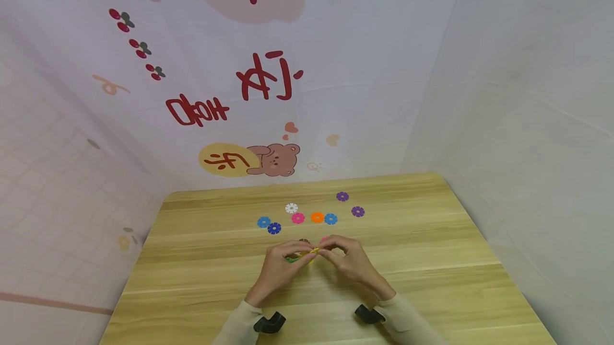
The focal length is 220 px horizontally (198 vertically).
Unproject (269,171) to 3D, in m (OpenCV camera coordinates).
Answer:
(-0.129, 0.000, 0.746)

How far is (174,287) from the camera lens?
1.908 feet

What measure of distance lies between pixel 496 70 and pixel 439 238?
1.652 ft

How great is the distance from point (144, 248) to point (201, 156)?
1.131 feet

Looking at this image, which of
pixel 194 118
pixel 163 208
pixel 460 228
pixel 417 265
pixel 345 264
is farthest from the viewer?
pixel 163 208

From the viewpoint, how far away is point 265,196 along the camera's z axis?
2.575 ft

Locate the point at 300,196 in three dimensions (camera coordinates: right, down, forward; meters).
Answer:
(-0.027, 0.097, 0.781)

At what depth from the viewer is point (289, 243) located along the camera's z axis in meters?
0.506

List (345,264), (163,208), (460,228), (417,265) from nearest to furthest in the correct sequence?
(345,264)
(417,265)
(460,228)
(163,208)

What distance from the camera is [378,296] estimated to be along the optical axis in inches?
18.34

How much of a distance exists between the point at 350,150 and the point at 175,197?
0.641 meters

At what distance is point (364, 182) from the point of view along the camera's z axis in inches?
31.70

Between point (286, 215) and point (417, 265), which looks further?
point (286, 215)

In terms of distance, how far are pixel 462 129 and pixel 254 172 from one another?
0.643 m

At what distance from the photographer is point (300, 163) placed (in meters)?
0.750

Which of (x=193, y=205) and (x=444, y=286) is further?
(x=193, y=205)

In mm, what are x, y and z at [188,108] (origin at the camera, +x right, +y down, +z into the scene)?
(-282, -167, 527)

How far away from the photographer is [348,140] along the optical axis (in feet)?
2.254

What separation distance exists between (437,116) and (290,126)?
409mm

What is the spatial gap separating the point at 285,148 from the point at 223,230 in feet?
1.118

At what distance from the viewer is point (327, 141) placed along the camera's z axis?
27.14 inches

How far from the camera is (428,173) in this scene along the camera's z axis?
31.87 inches

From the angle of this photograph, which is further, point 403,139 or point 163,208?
point 163,208
